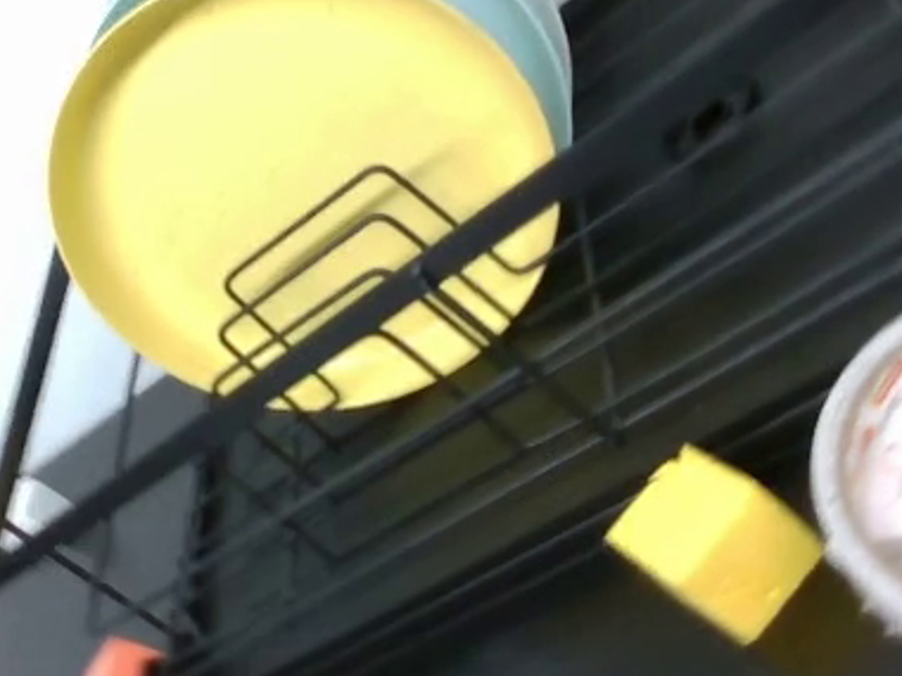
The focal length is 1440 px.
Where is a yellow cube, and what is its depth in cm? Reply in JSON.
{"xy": [706, 527], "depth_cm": 42.1}
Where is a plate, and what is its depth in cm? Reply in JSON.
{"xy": [245, 96], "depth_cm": 54.1}
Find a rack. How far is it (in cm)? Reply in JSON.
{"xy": [784, 167], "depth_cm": 51.8}
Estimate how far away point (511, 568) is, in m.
0.504
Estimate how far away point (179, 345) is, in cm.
60.0
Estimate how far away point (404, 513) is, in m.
0.548
